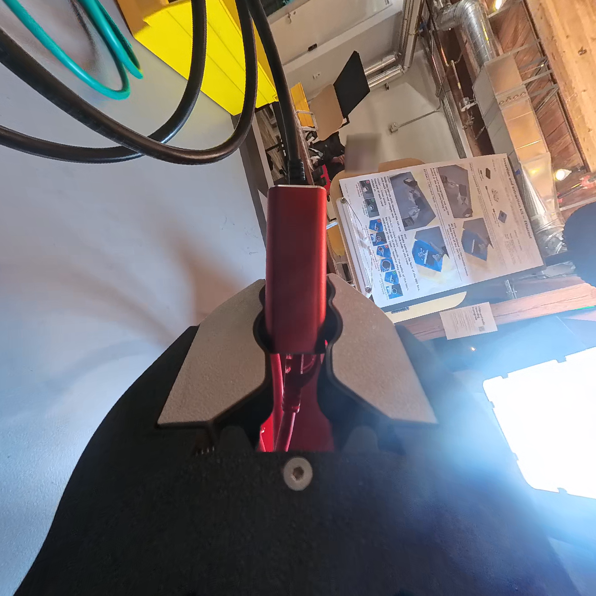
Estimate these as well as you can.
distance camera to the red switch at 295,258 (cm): 8.9
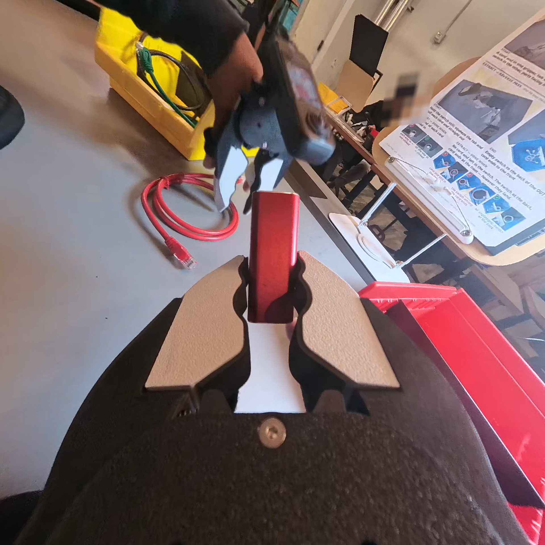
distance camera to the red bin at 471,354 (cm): 36.3
